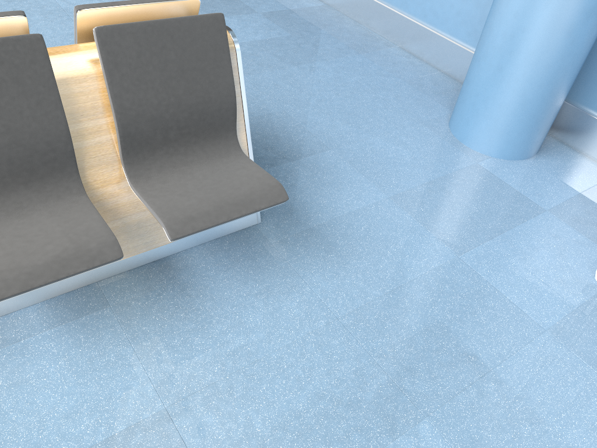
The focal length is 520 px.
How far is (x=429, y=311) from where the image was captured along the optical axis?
2.16 metres

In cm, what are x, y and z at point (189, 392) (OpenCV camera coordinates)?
(-37, 57, 175)

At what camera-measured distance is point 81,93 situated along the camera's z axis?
1814 mm

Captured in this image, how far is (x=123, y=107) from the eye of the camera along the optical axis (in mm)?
1840

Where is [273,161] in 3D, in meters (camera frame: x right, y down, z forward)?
(-0.14, -0.34, 2.83)

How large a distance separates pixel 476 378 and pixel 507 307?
0.43m

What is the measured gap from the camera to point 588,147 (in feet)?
10.8

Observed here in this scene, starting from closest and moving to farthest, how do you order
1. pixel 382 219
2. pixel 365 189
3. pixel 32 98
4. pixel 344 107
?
pixel 32 98, pixel 382 219, pixel 365 189, pixel 344 107

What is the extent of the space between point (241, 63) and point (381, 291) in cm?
112

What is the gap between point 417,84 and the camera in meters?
3.80

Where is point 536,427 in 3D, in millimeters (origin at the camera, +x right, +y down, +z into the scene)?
(839, 718, 1821)

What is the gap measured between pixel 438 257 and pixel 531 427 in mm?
837

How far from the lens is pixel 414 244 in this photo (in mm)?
2470

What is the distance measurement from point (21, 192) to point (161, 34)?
2.40 ft

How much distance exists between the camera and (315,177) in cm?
278

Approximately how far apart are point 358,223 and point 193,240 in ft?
2.65

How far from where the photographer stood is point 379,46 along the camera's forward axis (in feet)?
13.9

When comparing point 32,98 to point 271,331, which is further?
point 271,331

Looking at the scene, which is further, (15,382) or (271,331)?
(271,331)

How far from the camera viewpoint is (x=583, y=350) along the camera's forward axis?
6.93ft

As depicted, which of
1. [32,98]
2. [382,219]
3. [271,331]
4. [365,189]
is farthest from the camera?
[365,189]

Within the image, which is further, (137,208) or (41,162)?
(137,208)

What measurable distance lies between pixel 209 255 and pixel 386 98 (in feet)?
6.38
